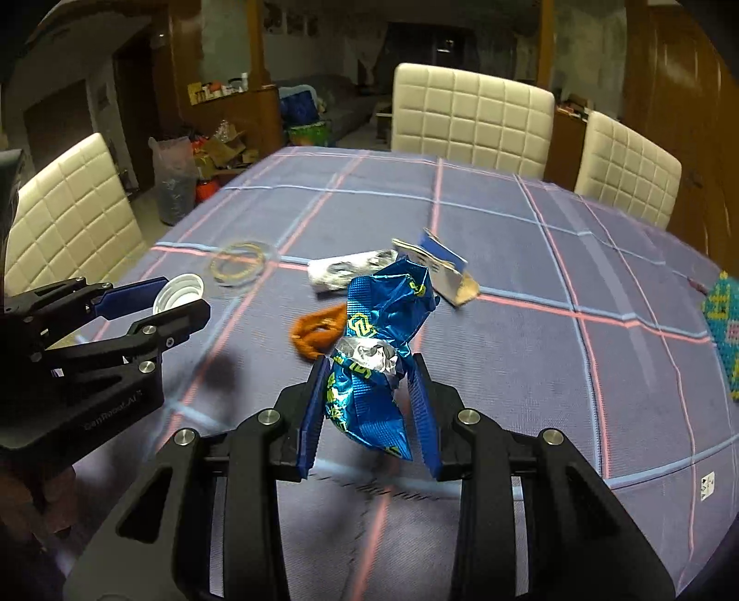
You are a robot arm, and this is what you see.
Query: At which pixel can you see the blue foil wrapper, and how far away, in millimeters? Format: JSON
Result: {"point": [384, 333], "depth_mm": 110}
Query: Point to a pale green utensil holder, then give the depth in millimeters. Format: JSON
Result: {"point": null, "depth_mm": null}
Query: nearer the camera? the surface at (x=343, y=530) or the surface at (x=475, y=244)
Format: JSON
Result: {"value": "surface at (x=343, y=530)"}
